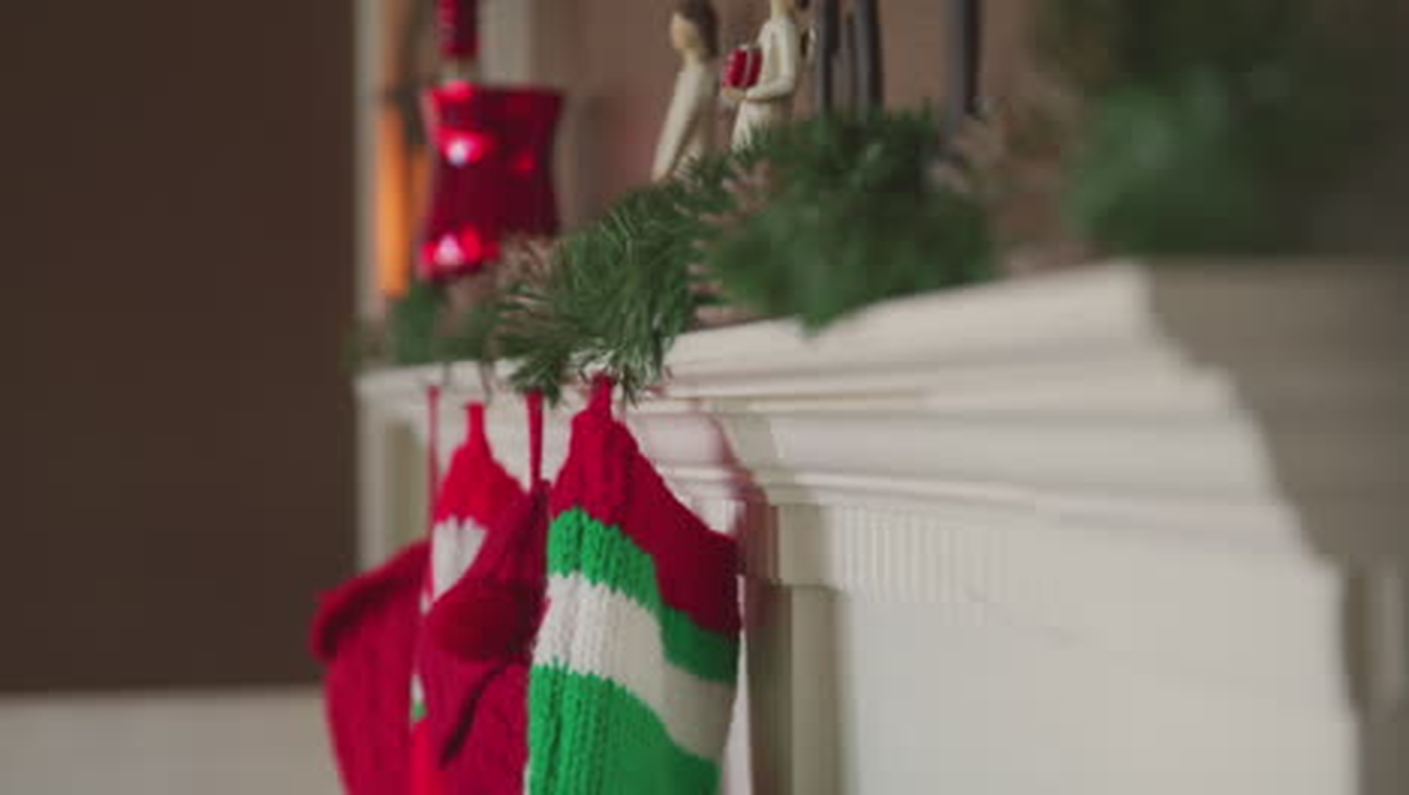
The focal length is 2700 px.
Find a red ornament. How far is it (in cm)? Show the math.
Pixel: (489, 173)
Edges: (456, 275), (513, 88)
Size in the image = sqrt((513 - 456)**2 + (275 - 88)**2) = 195 px
Physical size ~ 19.0 cm
Depth = focal length * physical size / size in the image = 2700 * 19.0 / 195 = 263.1 cm
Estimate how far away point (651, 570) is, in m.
1.727
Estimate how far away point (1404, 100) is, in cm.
122.2
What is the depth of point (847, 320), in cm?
135.3
